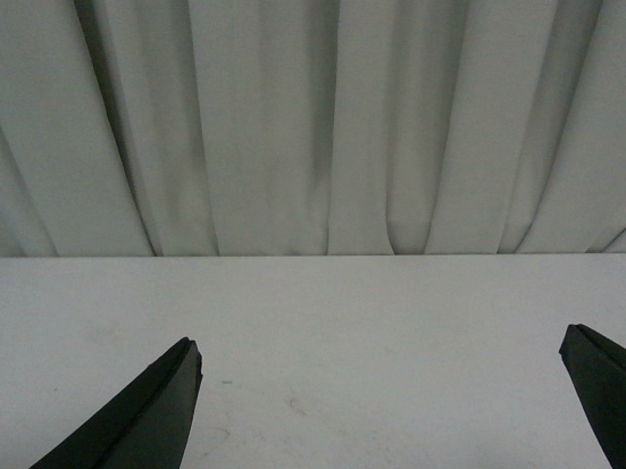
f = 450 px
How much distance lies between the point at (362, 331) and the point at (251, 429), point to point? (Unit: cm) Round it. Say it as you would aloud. sixteen centimetres
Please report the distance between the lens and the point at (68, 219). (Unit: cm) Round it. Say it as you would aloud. fifty-eight centimetres
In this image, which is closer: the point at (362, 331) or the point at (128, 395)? the point at (128, 395)
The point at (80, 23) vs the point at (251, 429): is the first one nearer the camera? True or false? false
